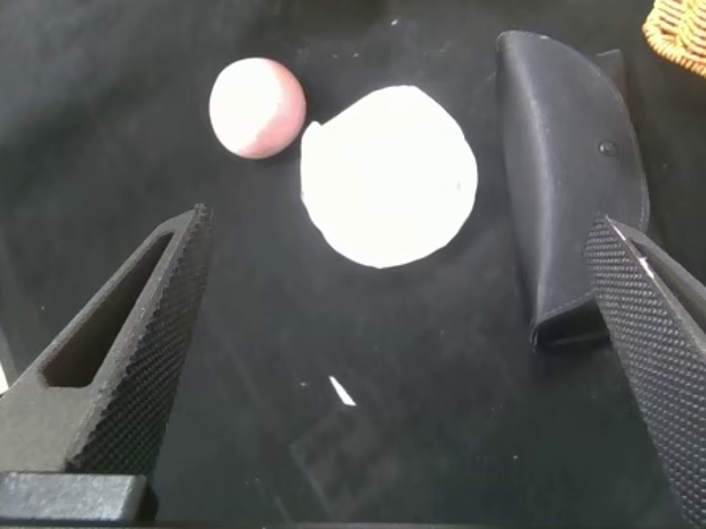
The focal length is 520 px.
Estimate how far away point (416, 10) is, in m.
0.37
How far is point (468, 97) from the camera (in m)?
0.33
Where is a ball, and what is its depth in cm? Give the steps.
Pixel: (256, 100)
Edges: (257, 59), (257, 158)
Span in pixels = 158 - 59 = 99 px
Actual span ~ 6.7 cm
Depth = focal length * actual span / span in pixels = 520 * 6.7 / 99 = 35.2 cm
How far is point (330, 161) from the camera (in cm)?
30.9
